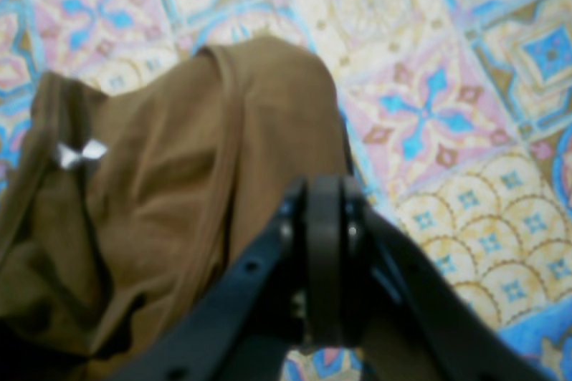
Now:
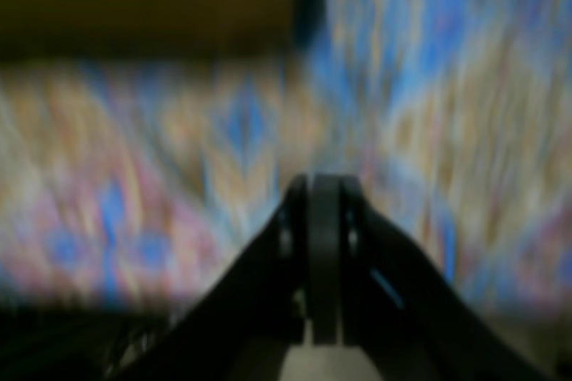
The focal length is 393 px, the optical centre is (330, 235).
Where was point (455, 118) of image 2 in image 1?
out of view
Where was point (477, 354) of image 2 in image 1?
on the gripper
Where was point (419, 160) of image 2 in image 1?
out of view
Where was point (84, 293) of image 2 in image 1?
out of view
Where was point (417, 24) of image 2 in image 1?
out of view
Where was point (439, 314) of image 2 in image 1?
on the gripper
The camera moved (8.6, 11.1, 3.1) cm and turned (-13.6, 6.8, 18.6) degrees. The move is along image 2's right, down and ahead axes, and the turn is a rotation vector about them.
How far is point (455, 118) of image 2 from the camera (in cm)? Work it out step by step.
Same point in image 1: out of view, so can't triangulate
Depth by eye ≈ 19.8 cm
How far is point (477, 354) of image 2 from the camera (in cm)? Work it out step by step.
Same point in image 1: it moves with the camera, so can't triangulate
Depth by eye ≈ 6.1 cm
